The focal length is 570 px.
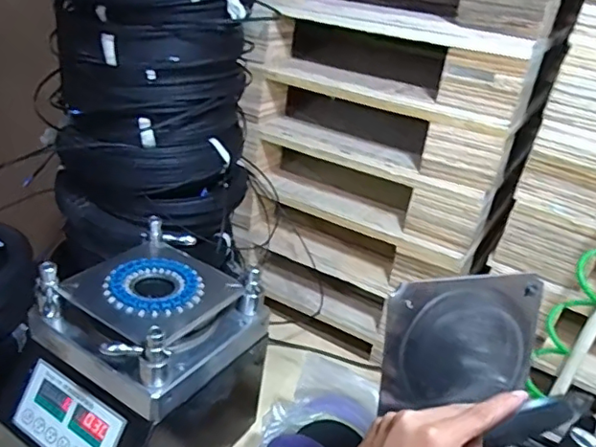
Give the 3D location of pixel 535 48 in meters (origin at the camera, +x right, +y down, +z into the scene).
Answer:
(0.345, -0.255, 0.866)

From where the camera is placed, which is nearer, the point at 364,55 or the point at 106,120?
the point at 106,120

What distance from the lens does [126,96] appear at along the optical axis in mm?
892

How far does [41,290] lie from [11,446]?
235mm

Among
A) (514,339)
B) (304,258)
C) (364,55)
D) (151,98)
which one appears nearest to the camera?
(514,339)

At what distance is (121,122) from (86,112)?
7.1 centimetres

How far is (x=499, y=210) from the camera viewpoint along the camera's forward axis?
43.85 inches

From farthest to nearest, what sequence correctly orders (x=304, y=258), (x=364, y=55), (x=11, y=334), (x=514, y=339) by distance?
1. (x=364, y=55)
2. (x=304, y=258)
3. (x=11, y=334)
4. (x=514, y=339)

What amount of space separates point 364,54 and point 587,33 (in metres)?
0.749

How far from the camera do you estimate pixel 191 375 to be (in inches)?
24.67

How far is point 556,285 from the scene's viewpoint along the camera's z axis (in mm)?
943

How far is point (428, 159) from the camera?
3.245ft

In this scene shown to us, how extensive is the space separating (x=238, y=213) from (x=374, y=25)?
18.83 inches

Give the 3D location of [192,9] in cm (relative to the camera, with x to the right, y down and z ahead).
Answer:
(-15.5, -31.2, 83.1)

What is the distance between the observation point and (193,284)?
695 mm

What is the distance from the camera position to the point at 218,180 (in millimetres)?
1030

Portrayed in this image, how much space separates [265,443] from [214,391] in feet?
0.346

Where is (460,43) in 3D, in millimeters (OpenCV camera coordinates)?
(247, -275, 901)

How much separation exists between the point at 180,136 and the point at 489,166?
0.507 meters

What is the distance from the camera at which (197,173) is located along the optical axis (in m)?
0.964

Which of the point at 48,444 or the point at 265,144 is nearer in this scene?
the point at 48,444

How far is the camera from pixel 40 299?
24.86 inches

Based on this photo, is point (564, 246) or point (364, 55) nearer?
point (564, 246)
